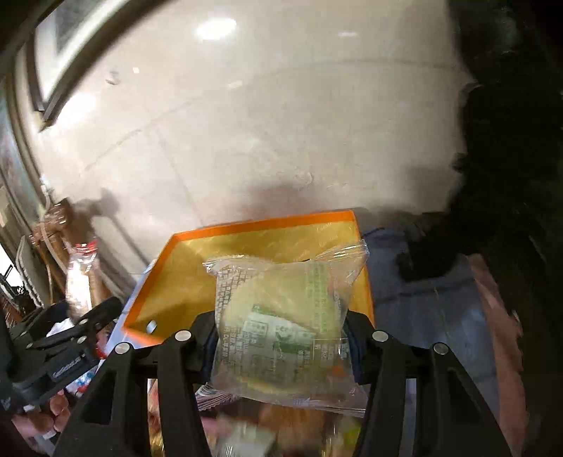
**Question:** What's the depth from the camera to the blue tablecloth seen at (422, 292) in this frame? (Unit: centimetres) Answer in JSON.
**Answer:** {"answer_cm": 30.0}

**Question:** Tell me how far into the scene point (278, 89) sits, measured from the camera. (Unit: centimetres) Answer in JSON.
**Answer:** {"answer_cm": 24.8}

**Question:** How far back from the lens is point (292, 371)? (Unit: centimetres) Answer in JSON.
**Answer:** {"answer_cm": 7.4}

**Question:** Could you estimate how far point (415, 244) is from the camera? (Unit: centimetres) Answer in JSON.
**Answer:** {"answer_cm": 28.8}

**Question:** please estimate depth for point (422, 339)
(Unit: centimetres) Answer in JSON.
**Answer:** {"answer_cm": 24.4}

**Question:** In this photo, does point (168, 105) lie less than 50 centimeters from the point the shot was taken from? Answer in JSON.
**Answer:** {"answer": true}

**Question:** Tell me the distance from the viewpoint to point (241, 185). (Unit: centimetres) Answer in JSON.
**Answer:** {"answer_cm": 36.5}

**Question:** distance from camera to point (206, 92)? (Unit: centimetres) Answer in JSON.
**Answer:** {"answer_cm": 25.5}

